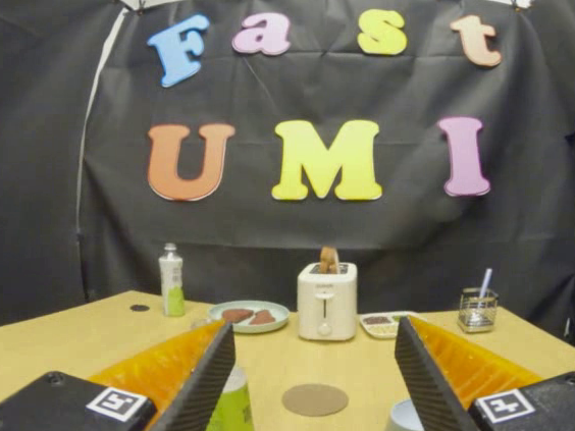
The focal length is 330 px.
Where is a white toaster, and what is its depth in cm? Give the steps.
Pixel: (328, 290)
Edge pixels: (298, 301), (356, 301)
Size in the image = 356 − 298 = 58 px
True size ≈ 11.9 cm
Depth = focal length × true size ÷ size in the image = 330 × 11.9 ÷ 58 = 67.7 cm
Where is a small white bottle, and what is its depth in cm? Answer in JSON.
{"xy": [170, 262], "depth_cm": 72.3}
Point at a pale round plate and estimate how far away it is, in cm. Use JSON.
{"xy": [256, 306], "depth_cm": 82.6}
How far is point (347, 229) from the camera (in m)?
0.974
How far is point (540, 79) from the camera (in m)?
0.935
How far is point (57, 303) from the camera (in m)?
0.763
